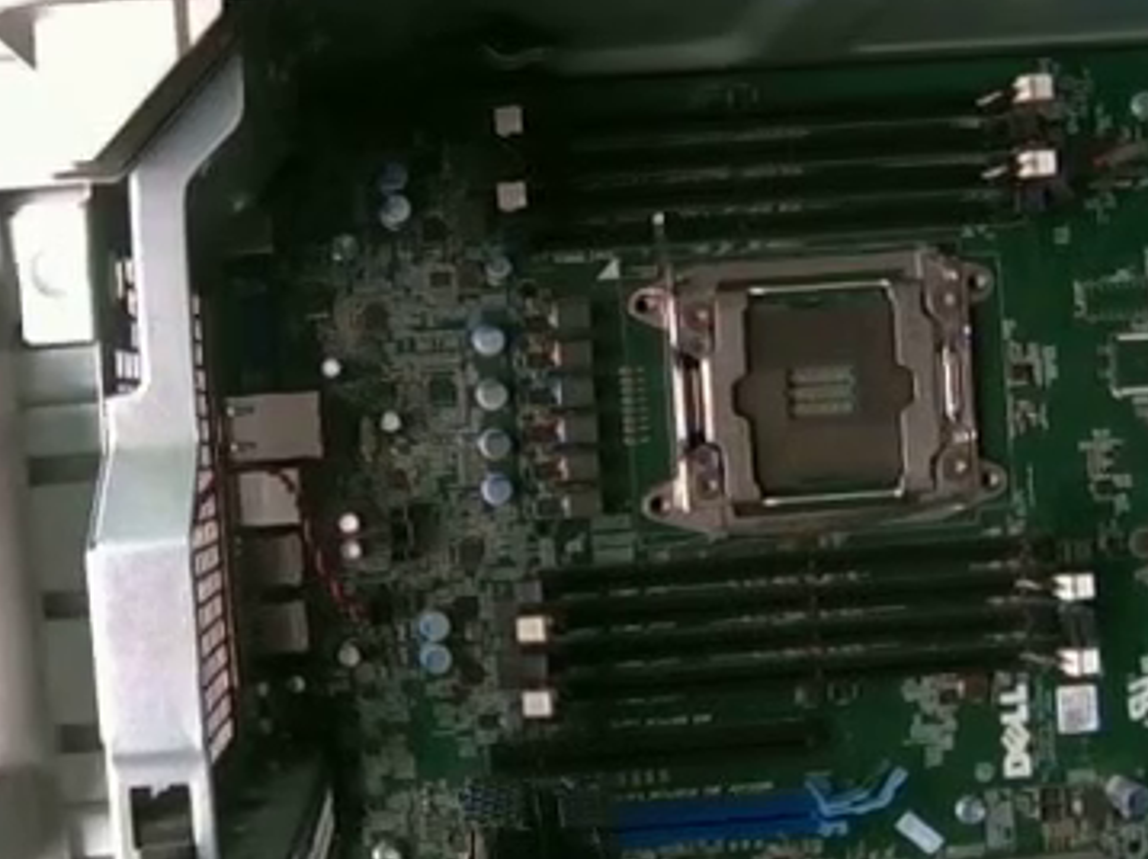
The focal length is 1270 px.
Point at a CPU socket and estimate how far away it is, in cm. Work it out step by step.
Pixel: (825, 415)
Edge pixels: (673, 405), (970, 381)
Span in the image = sqrt((970 - 673)^2 + (405 - 381)^2) = 298 px
Physical span ≈ 8.3 cm
Distance from the camera = focal length * physical span / span in the image = 1270 * 8.3 / 298 = 35.4 cm
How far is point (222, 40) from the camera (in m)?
0.213
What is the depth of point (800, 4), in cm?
30.9
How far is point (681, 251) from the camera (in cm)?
35.4
